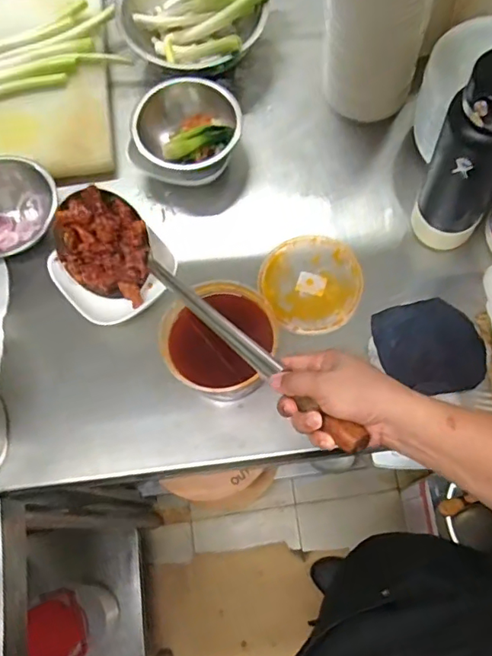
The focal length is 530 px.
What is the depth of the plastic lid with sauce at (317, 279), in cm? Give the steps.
Endpoints: (257, 284), (364, 284)
True size ≈ 14.7 cm
Size in pixels = 364 - 257 = 107 px
Depth = focal length × true size / size in pixels = 530 × 14.7 / 107 = 72.8 cm
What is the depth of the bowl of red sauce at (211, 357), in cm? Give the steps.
Endpoints: (219, 280), (219, 402)
True size ≈ 15.8 cm
Size in pixels = 402 - 280 = 122 px
Depth = focal length × true size / size in pixels = 530 × 15.8 / 122 = 68.6 cm
